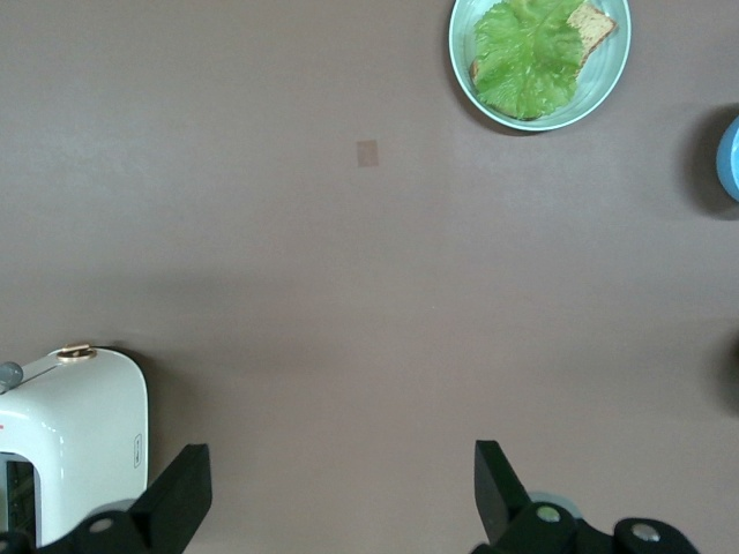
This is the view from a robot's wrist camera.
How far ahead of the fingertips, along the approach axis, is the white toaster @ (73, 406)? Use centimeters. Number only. 27
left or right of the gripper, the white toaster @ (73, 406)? left
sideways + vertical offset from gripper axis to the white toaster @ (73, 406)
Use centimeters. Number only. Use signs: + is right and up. [-29, -9]
